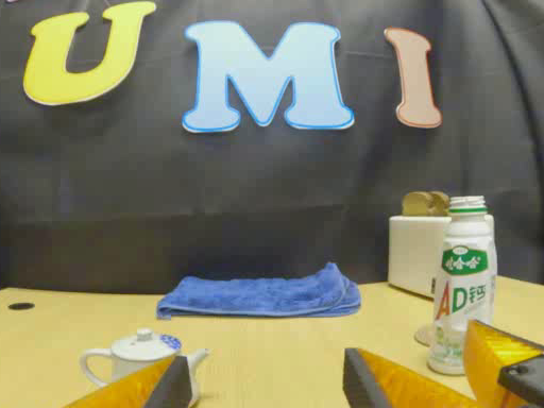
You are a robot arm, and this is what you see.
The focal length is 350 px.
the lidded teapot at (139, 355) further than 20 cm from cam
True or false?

True

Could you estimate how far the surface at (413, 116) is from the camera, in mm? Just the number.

770

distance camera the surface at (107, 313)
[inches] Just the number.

21.8

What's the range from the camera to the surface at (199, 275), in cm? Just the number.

69.8

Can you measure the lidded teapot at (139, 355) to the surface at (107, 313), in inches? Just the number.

14.5

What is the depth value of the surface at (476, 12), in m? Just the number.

0.832

